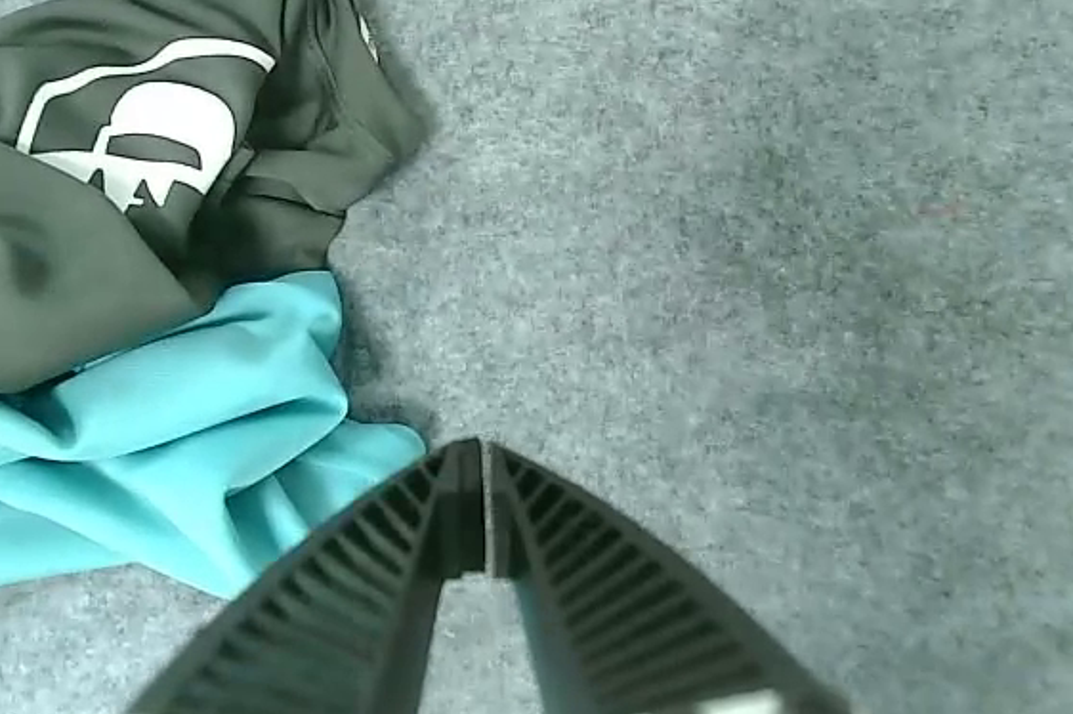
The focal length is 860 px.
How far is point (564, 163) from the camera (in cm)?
29.3
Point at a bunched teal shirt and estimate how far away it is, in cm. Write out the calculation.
Position in the image: (165, 434)
Endpoints: (121, 355), (194, 584)
Size in pixels = sqrt((194 - 121)**2 + (584 - 355)**2) = 240 px
Real size ~ 7.2 cm
Distance = focal length * real size / size in pixels = 860 * 7.2 / 240 = 25.8 cm
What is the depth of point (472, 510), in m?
0.121
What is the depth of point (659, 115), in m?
0.291
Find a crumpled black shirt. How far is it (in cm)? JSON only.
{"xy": [138, 146], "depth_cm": 26.5}
